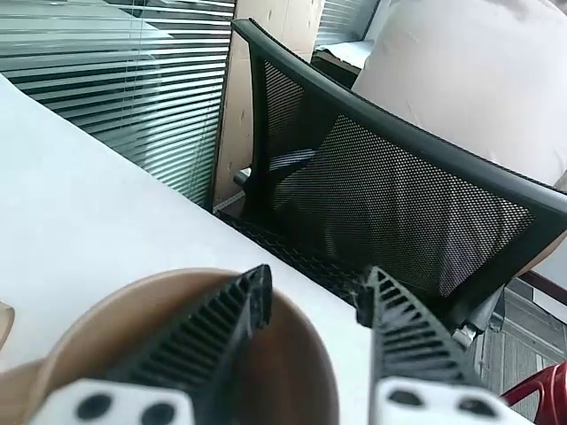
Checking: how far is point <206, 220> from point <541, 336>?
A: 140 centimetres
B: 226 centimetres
A

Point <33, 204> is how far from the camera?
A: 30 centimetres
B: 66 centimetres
A

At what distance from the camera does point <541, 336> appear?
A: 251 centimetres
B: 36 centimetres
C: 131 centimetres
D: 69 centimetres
C

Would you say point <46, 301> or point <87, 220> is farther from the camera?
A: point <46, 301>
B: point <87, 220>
B

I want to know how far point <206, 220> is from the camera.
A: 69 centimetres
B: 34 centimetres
B

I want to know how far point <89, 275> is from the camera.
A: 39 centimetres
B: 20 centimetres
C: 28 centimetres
C

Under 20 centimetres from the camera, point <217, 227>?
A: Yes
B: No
B

